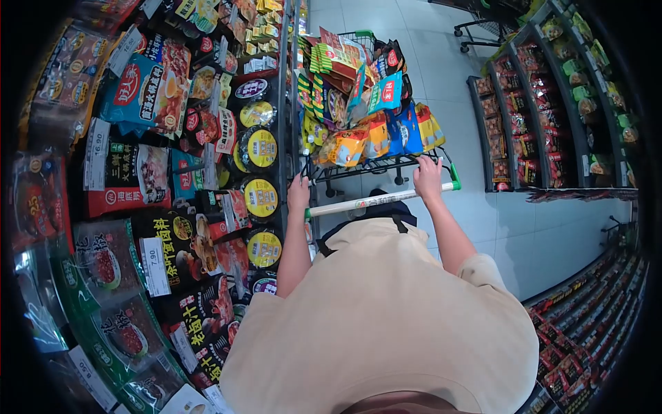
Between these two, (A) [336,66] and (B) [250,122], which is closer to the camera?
(A) [336,66]

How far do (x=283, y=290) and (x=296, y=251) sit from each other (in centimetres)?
11.3

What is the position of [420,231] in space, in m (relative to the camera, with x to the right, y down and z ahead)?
(0.266, 0.074, 0.601)

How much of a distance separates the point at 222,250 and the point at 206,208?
164 millimetres

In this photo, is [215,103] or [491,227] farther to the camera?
[491,227]

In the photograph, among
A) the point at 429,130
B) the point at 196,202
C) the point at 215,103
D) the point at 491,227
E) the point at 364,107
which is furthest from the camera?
the point at 491,227

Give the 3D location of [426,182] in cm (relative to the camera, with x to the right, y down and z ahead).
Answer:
(27.0, -7.1, 56.6)

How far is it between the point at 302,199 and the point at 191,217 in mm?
319

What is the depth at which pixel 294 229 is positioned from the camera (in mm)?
567

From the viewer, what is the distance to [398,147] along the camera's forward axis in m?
0.676

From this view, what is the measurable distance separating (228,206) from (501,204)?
6.448ft

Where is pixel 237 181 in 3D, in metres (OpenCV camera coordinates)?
(-0.419, -0.109, 0.861)

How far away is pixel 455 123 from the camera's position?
1.500 m

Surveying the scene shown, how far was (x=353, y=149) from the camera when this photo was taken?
2.166 ft

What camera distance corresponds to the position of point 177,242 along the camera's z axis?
1.229 feet

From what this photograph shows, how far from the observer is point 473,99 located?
1.363 m

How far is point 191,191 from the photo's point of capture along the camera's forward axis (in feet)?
1.792

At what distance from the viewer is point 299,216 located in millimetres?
597

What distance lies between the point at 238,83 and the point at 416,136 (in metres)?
0.915

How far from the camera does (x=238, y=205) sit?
2.316 ft

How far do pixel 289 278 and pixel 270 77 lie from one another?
95.2 centimetres

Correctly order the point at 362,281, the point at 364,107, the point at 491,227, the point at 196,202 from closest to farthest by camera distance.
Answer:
the point at 362,281 < the point at 196,202 < the point at 364,107 < the point at 491,227

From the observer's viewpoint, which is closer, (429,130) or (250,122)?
(429,130)
